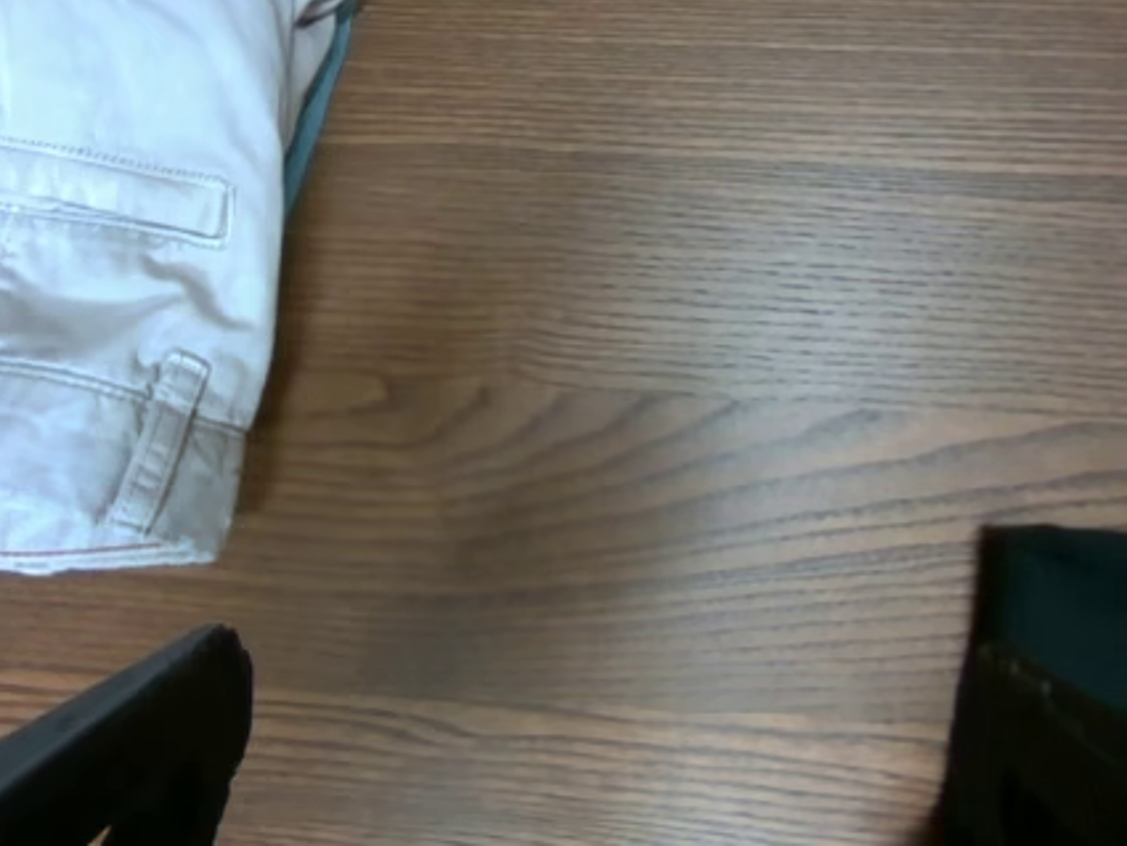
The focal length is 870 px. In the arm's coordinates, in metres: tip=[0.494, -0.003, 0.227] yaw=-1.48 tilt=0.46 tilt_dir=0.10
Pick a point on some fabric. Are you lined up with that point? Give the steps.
Fabric: at (41, 54)
Going straight down, the gripper lands at: (606, 461)
Error right in the picture ≈ -0.167 m
Error up in the picture ≈ 0.125 m
Picture right, in the arm's axes = (cos(yaw), sin(yaw)) = (cos(-1.48), sin(-1.48)) = (0.091, -0.996)
Picture up, in the arm's axes = (-sin(yaw), cos(yaw)) = (0.996, 0.091)
Move = error right * picture right + error up * picture up = -0.167 * (0.091, -0.996) + 0.125 * (0.996, 0.091) = (0.109, 0.178) m
New position = tip + move = (0.494, -0.003) + (0.109, 0.178) = (0.603, 0.175) m
Length of the move = sqrt(0.109^2 + 0.178^2) = 0.209 m
Lined up (within 0.02 m)? 0.209 >= 0.02, so no
